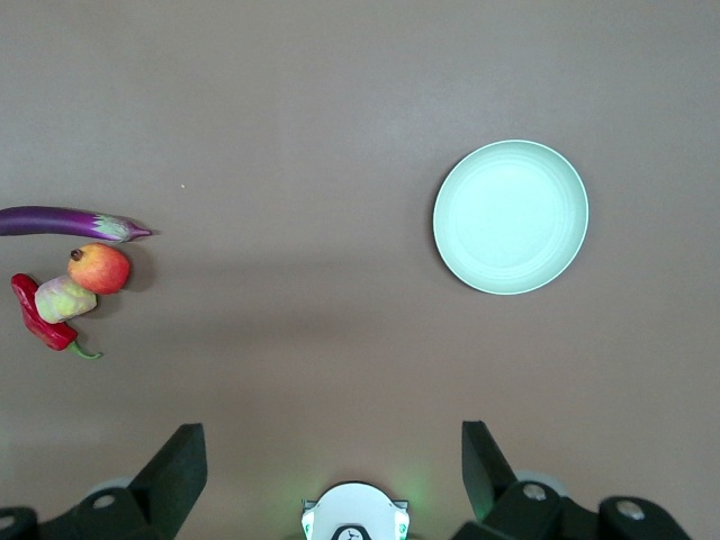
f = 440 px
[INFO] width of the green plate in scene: 22.2 cm
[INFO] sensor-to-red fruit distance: 63.2 cm
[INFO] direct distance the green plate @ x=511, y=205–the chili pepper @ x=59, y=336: 73.1 cm
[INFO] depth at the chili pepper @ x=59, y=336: 68.4 cm
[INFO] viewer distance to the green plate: 64.1 cm
